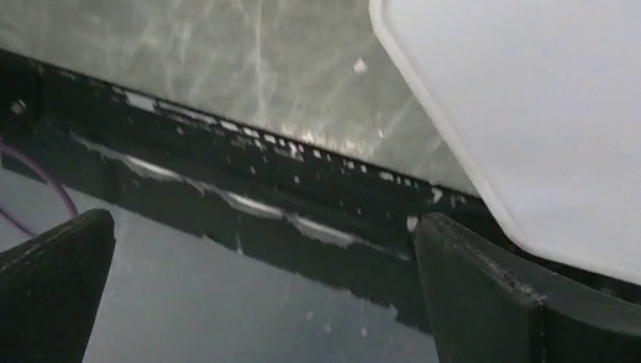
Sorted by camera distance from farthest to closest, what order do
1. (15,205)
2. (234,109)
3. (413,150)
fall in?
(15,205) > (234,109) > (413,150)

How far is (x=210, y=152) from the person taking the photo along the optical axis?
1.567 feet

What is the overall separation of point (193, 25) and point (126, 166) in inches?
6.06

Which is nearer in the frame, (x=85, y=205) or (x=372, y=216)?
(x=372, y=216)

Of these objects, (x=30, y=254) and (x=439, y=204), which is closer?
(x=30, y=254)

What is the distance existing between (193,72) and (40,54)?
0.577 feet

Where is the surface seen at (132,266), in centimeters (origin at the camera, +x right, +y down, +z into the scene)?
(-19.3, 8.7, 54.3)

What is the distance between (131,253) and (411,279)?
28.2 cm

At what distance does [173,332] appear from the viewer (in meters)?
0.55

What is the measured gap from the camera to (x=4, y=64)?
0.52 m

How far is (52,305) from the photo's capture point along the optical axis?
0.11m

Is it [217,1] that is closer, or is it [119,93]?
[217,1]

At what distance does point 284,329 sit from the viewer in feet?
1.66

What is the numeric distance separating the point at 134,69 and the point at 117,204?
13.7 centimetres

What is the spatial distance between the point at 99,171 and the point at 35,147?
0.08 meters

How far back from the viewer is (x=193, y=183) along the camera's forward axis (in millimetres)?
488

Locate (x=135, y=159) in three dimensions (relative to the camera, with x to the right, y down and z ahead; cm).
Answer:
(-17.8, -2.1, 50.4)

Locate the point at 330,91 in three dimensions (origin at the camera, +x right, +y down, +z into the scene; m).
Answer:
(0.007, -0.072, 0.430)

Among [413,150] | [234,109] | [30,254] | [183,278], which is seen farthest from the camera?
[183,278]

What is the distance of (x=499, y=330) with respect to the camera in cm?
9.3

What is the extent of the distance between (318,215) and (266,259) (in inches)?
2.73

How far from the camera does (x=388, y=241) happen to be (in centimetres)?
45.0

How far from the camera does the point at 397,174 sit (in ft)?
1.42
